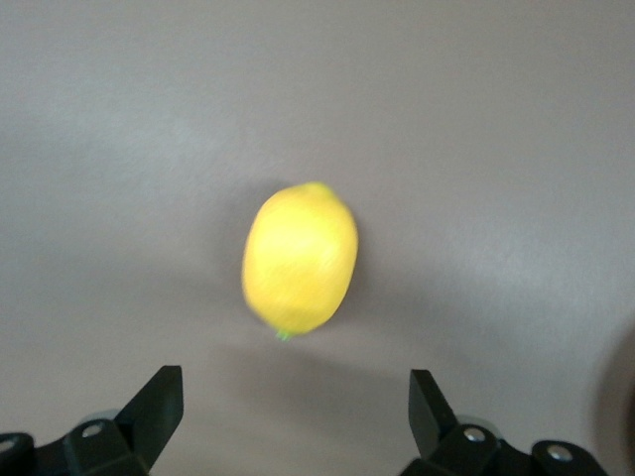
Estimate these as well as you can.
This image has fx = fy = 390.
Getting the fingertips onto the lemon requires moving 0.001m to the right, 0.057m up and 0.031m forward.
